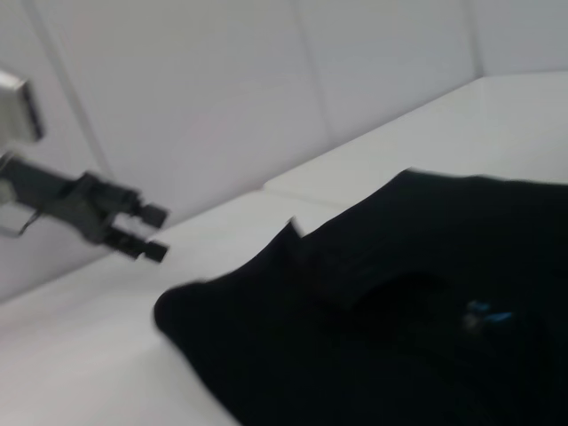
The point at [472, 261] and the point at [43, 158]: which one is nearer to the camera?
The point at [472, 261].

Where along the depth axis is the point at [247, 164], counting from the camera (millimeters)? No need to be exact.
866 mm.

In the actual world, the point at [247, 164] is how far from the point at [402, 133] (millimeters)? No need to be exact.
273 mm.

Say the depth of the point at [26, 68]. In millimeters, please. No need to be exact.
667 mm.

Which of the point at [402, 133] and the point at [535, 263] is at the greater distance from the camera?
The point at [402, 133].

distance camera the point at [248, 391]
In millimeters, please. No need to be exact.
383 mm.

